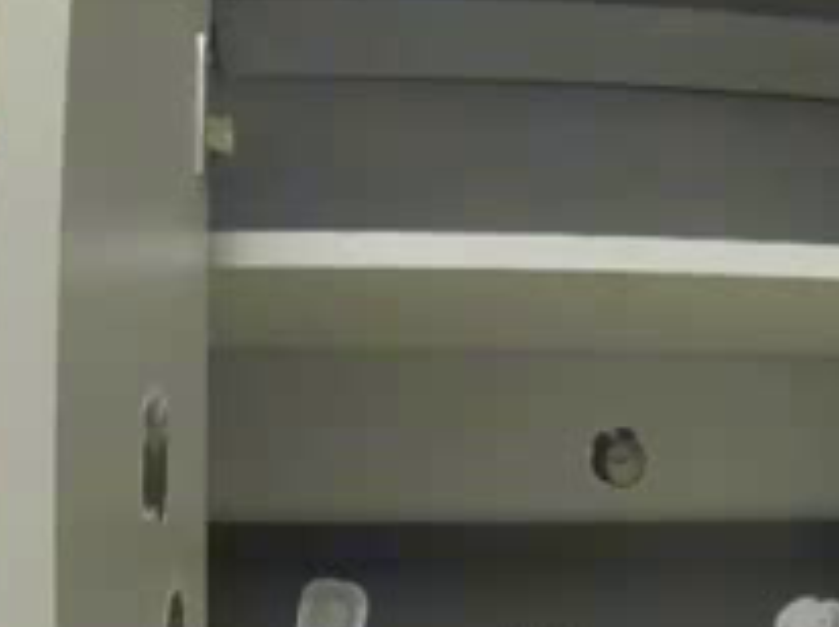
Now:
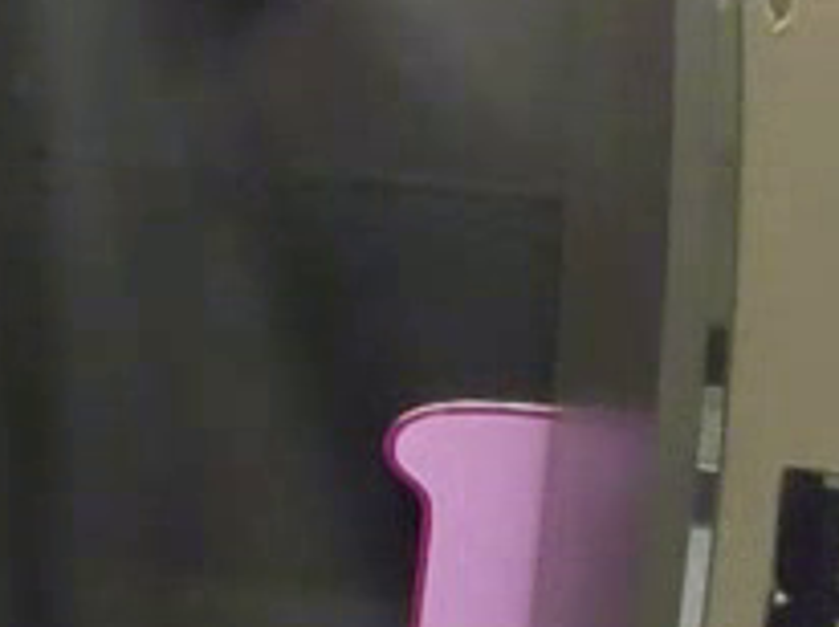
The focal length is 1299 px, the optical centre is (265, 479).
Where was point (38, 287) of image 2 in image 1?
out of view
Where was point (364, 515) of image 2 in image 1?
out of view
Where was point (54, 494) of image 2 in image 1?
out of view
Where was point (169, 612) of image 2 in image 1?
out of view
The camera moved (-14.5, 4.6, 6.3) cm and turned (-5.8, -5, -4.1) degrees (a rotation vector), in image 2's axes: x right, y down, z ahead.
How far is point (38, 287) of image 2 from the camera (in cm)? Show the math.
Same point in image 1: out of view, so can't triangulate
Estimated depth ≈ 78.0 cm
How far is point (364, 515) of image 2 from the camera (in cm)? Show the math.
Same point in image 1: out of view, so can't triangulate
Estimated depth ≈ 78.1 cm
